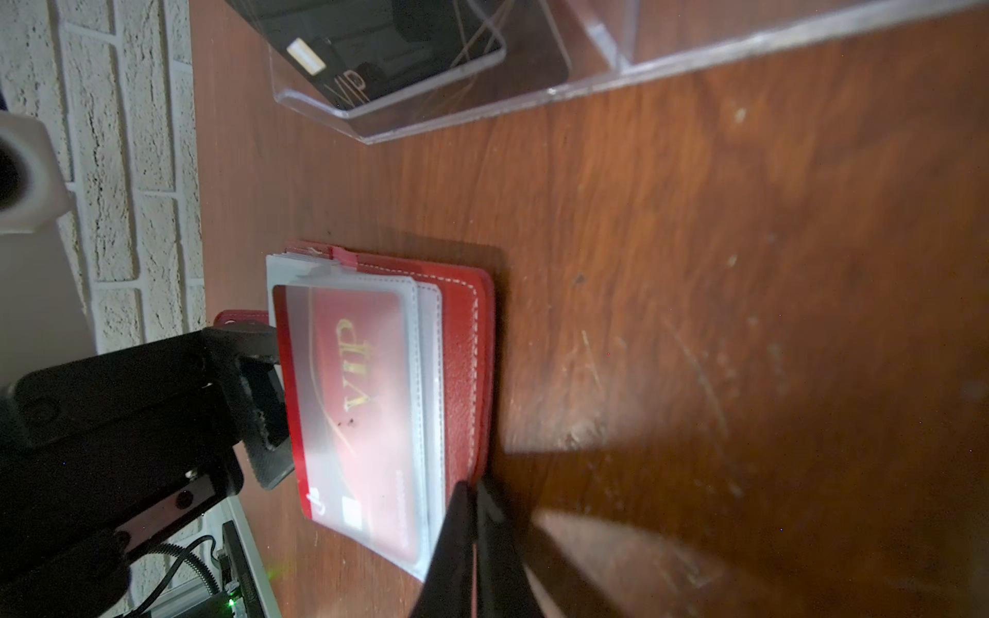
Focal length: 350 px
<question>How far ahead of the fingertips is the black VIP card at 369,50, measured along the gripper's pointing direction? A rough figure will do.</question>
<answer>4 cm.</answer>
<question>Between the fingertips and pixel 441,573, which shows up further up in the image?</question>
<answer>In the image, the fingertips appear further up.</answer>
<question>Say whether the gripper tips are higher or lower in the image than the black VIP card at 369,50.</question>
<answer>The gripper tips are lower in the image.</answer>
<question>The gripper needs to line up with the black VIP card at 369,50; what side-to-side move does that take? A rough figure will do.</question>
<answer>Roughly 2 cm left for the black VIP card at 369,50.</answer>
